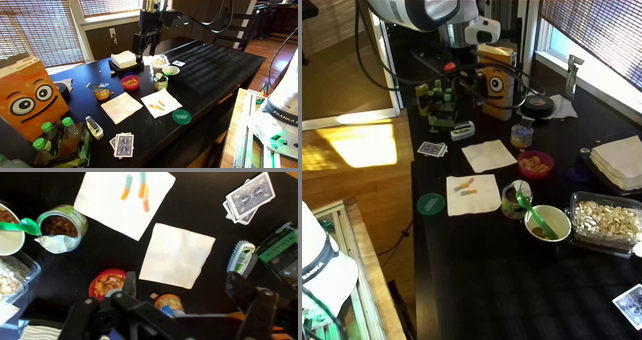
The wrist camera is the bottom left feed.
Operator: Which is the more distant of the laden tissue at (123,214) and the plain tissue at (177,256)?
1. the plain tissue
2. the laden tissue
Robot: 1
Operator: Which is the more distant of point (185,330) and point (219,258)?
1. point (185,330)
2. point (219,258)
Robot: 2
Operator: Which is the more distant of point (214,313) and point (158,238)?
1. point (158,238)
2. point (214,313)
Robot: 2
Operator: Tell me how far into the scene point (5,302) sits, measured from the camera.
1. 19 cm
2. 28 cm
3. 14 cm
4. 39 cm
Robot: 4
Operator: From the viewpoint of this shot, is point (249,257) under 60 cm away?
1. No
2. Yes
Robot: 2
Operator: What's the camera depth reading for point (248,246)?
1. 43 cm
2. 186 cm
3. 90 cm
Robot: 1
